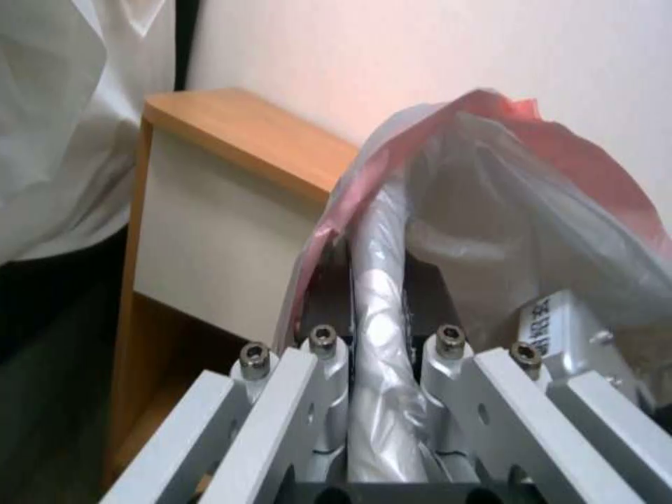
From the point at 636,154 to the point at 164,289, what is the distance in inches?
32.68

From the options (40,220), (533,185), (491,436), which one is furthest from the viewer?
(40,220)

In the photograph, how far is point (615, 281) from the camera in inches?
5.86

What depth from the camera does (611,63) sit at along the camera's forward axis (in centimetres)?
60.8

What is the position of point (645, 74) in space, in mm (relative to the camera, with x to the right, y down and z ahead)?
(556, -241, 612)

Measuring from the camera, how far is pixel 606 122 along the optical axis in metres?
0.635

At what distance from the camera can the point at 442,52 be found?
608 mm

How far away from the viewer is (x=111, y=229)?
413 millimetres

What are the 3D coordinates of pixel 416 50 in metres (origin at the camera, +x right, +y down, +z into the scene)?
(0.141, -0.270, 0.607)

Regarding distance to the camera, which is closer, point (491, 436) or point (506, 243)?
point (491, 436)

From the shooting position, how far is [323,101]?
631mm

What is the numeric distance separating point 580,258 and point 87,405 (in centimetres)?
68.2

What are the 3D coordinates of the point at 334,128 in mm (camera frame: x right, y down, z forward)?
(-5, -175, 643)

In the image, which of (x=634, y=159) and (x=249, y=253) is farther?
(x=634, y=159)

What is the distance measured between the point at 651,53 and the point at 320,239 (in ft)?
2.579

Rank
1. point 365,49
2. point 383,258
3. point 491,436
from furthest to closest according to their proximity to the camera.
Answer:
point 365,49 > point 383,258 > point 491,436

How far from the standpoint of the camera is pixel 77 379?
539 millimetres

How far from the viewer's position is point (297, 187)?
0.323 meters

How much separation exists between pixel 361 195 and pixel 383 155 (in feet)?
0.044

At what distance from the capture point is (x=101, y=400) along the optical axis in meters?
0.567

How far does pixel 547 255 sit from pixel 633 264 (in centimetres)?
3.3

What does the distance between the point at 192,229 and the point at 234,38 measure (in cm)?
36.9
